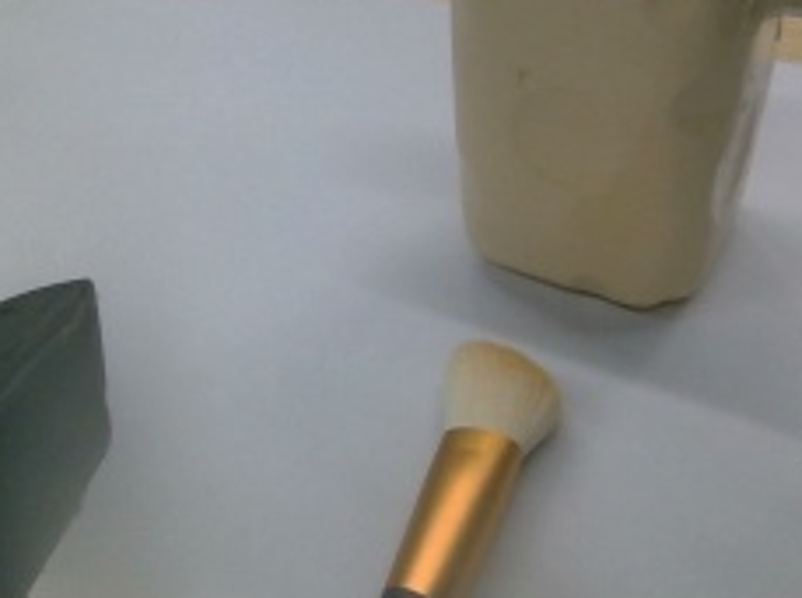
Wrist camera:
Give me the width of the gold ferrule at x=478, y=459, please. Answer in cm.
About 1.9 centimeters.
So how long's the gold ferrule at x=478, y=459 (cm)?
About 4.4 centimeters.
